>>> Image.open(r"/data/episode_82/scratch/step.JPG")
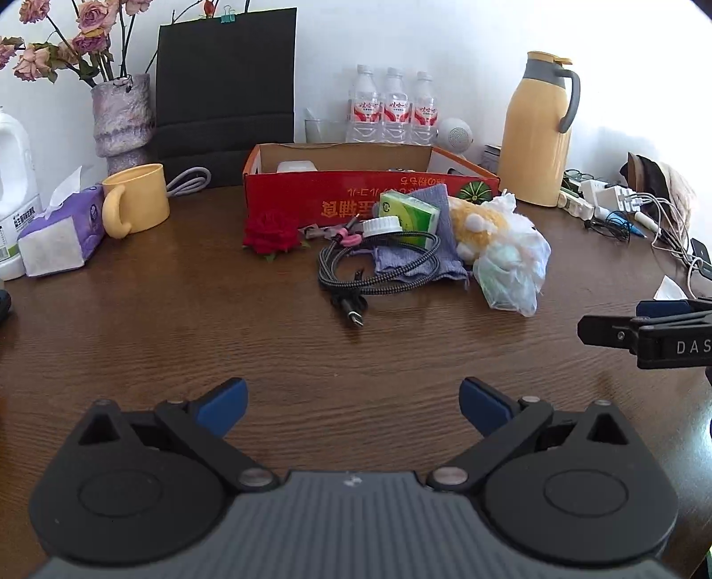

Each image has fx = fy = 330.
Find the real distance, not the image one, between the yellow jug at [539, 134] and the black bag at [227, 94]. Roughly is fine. 0.56m
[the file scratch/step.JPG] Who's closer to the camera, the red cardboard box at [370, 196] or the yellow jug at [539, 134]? the red cardboard box
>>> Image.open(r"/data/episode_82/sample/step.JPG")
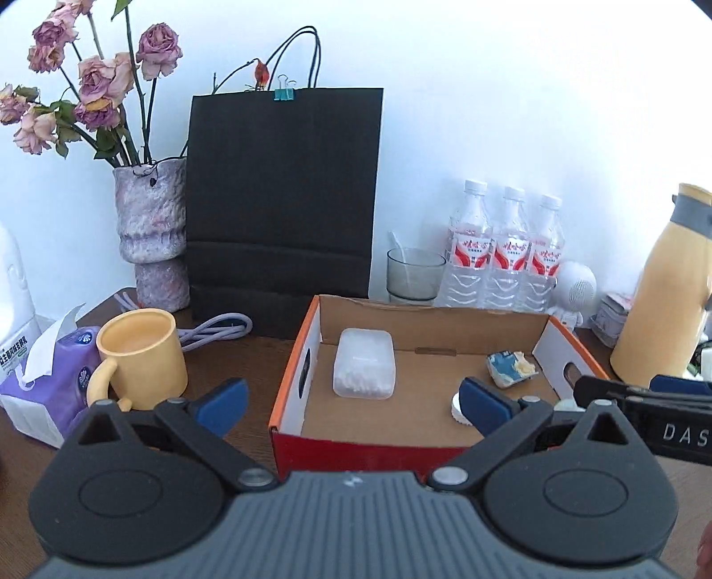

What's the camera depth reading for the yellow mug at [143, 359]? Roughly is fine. 0.27m
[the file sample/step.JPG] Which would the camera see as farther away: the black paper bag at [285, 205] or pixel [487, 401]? the black paper bag at [285, 205]
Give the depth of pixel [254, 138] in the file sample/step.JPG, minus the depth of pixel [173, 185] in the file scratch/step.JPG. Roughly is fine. -0.13m
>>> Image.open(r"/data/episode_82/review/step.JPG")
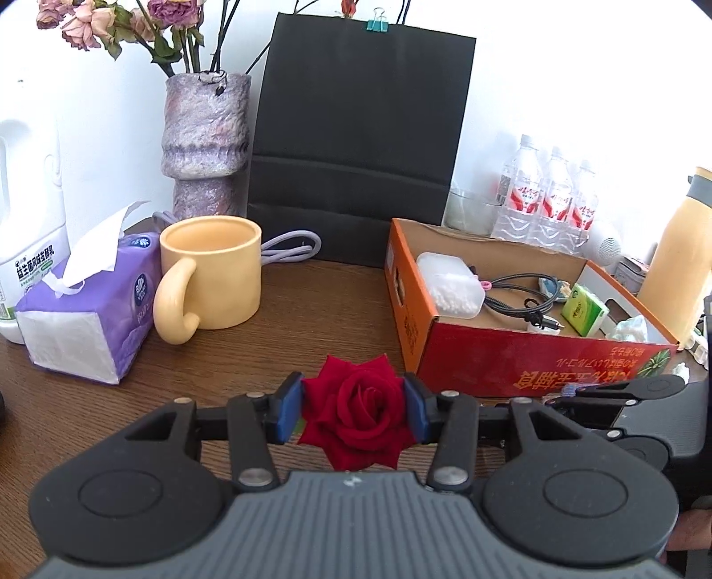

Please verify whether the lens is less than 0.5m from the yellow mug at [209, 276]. yes
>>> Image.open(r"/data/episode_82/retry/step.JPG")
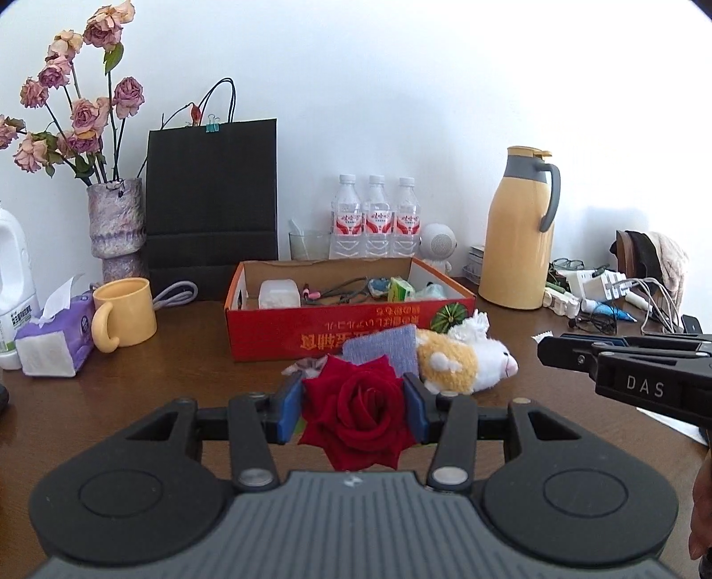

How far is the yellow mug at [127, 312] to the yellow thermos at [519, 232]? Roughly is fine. 0.66m
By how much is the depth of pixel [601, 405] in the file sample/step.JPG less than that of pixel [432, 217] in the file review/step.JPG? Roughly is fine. 0.33m
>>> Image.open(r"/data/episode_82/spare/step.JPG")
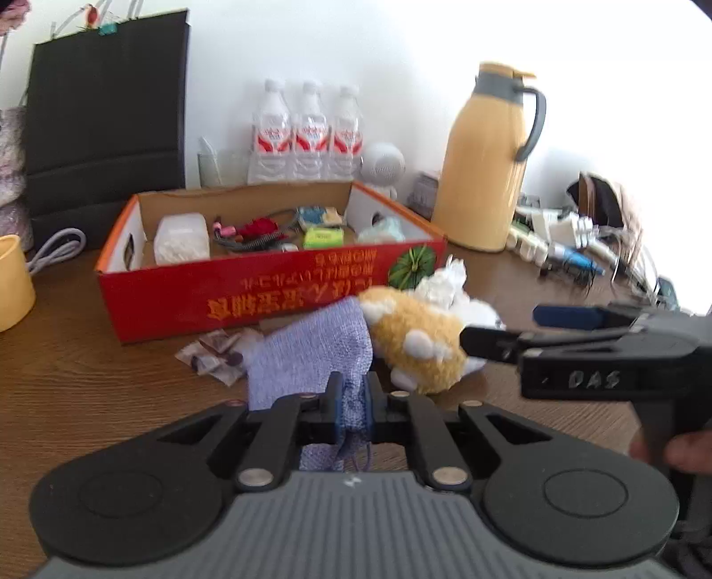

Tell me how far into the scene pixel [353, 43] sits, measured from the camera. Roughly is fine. 0.46m
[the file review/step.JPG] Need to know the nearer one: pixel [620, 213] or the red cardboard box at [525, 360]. the red cardboard box at [525, 360]
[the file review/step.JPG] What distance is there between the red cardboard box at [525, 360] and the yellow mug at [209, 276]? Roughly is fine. 0.26m
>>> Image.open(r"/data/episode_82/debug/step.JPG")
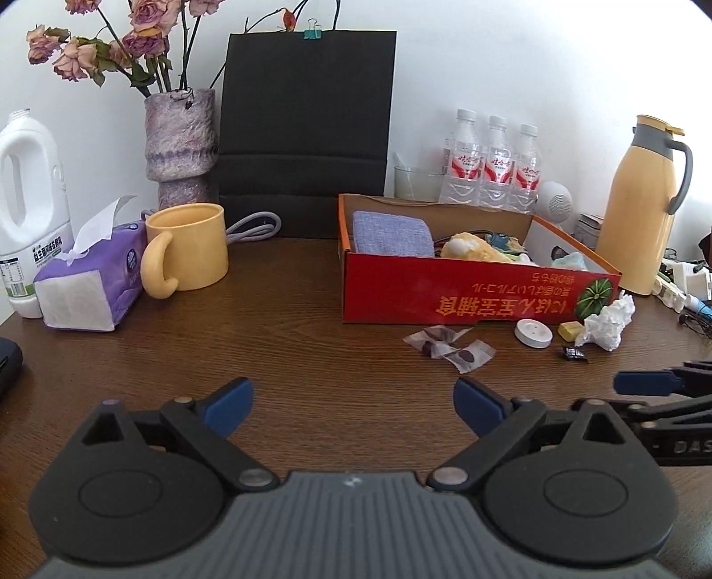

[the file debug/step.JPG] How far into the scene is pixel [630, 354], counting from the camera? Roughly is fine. 0.28m
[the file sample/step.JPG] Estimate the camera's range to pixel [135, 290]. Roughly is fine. 0.54m
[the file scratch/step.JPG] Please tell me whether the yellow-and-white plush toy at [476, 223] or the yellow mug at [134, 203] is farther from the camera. the yellow mug
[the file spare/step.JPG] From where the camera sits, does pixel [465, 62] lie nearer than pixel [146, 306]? no
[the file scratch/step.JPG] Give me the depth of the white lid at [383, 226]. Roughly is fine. 0.32m
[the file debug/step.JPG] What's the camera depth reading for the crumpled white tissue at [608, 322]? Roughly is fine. 0.27m
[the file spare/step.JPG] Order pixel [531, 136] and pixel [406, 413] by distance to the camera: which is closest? pixel [406, 413]
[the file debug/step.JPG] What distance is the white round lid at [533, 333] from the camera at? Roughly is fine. 0.30m
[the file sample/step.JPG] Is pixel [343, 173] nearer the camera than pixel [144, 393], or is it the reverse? pixel [144, 393]
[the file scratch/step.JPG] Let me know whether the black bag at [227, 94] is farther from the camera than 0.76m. no
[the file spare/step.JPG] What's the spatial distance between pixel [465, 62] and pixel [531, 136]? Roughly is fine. 0.31m
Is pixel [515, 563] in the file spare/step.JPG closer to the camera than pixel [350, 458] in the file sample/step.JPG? yes
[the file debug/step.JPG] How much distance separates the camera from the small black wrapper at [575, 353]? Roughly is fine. 0.27m
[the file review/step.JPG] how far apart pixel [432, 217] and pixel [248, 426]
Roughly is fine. 0.38m
